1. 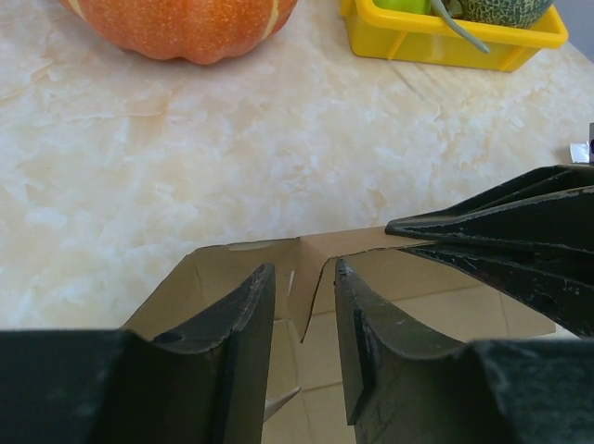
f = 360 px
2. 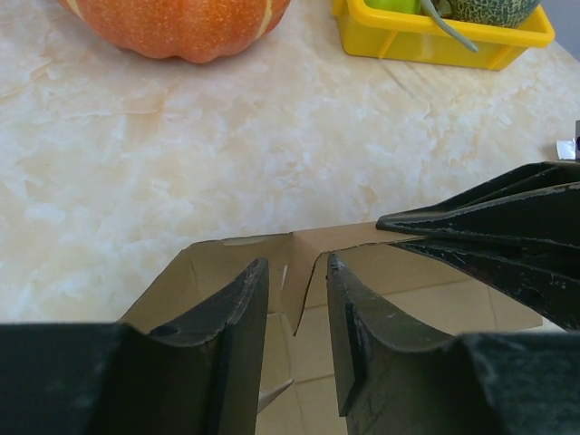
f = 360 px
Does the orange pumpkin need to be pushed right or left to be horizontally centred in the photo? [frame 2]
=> right
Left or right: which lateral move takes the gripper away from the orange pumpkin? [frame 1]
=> right
